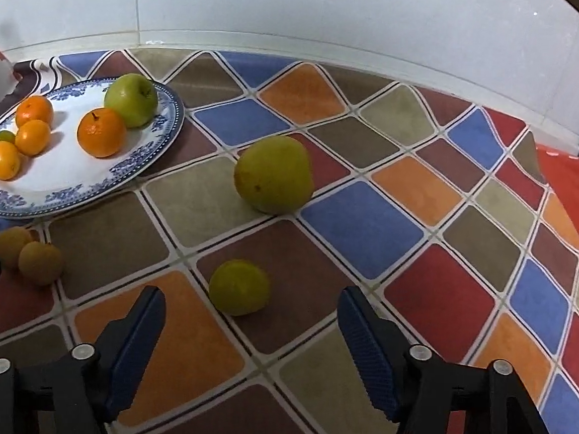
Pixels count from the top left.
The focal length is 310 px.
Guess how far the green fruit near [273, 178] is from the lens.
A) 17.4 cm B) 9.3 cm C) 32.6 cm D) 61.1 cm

A

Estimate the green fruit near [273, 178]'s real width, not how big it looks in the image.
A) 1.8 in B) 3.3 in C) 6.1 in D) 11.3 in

A

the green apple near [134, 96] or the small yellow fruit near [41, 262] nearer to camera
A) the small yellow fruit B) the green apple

A

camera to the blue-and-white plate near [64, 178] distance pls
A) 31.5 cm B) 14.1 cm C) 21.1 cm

C

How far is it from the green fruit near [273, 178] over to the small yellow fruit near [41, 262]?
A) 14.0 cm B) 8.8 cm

A

